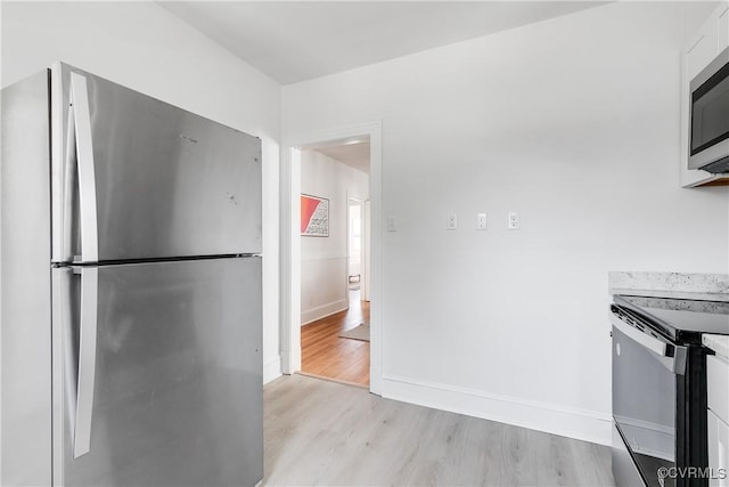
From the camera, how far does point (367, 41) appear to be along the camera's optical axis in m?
2.40

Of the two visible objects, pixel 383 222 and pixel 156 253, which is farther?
pixel 383 222

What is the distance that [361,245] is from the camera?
266 inches

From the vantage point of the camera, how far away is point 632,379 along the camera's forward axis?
4.63ft

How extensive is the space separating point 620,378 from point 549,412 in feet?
2.31

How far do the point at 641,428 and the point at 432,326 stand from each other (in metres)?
1.28

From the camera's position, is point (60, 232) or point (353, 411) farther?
point (353, 411)

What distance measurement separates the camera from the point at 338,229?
19.0 ft

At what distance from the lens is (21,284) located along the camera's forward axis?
39.8 inches

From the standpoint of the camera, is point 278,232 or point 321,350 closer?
point 278,232

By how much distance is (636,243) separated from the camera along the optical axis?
1.93 metres

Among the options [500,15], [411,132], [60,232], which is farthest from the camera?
[411,132]

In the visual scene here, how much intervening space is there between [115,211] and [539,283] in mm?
2153

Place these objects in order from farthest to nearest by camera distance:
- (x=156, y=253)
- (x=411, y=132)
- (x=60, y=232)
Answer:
(x=411, y=132) → (x=156, y=253) → (x=60, y=232)

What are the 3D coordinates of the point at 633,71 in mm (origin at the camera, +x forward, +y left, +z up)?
(1940, -1489, 951)

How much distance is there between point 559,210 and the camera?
6.88 ft

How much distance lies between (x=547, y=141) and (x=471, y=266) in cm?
89

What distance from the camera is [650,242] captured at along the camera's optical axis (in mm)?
1903

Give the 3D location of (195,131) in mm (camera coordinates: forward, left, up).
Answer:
(1269, 611, 403)

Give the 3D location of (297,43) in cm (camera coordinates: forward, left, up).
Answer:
(244, 46, 138)

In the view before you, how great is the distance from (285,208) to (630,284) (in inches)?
97.6

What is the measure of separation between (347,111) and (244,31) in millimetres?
883

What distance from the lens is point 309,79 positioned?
294 centimetres
